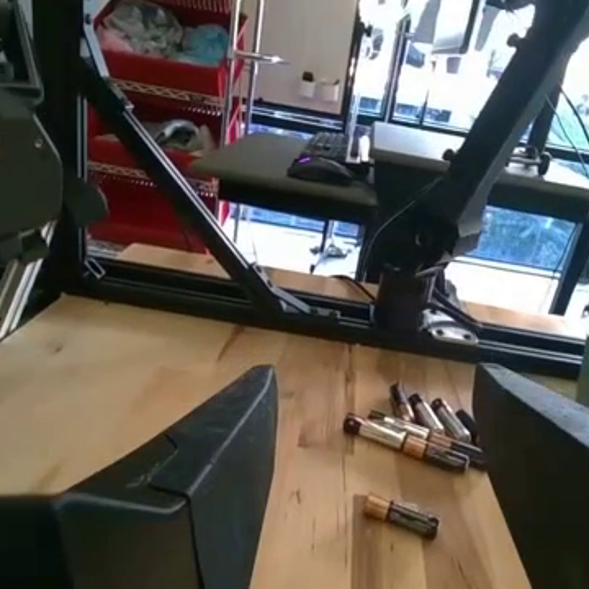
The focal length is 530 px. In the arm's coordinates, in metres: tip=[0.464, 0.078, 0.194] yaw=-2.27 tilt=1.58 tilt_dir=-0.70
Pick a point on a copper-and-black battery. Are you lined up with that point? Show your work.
Copper-and-black battery: at (385, 509)
Spot straight below the gripper: below the picture
Offset right in the picture ~ 0.056 m
Offset up in the picture ~ 0.178 m
Picture right, in the arm's axes = (cos(yaw), sin(yaw)) = (cos(-2.27), sin(-2.27)) = (-0.644, -0.765)
Picture up, in the arm's axes = (-sin(yaw), cos(yaw)) = (0.765, -0.644)
Move = offset right * picture right + offset up * picture up = 0.056 * (-0.644, -0.765) + 0.178 * (0.765, -0.644) = (0.100, -0.157) m
New position = tip + move = (0.464, 0.078) + (0.100, -0.157) = (0.564, -0.079) m
Distance to move = sqrt(0.100**2 + (-0.157)**2) = 0.186 m
Lined up (within 0.02 m)? 0.186 >= 0.02, so no
